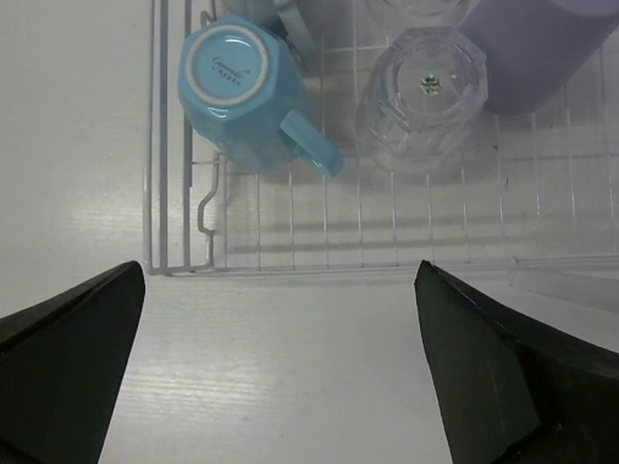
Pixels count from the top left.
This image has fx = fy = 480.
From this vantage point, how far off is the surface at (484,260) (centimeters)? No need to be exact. 40 centimeters
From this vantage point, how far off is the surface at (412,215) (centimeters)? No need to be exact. 41 centimeters
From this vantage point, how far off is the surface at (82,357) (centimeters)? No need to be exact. 11 centimeters
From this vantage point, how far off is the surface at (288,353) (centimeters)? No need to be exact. 41 centimeters
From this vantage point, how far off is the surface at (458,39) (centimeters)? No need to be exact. 28 centimeters
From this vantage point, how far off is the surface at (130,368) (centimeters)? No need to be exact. 42 centimeters
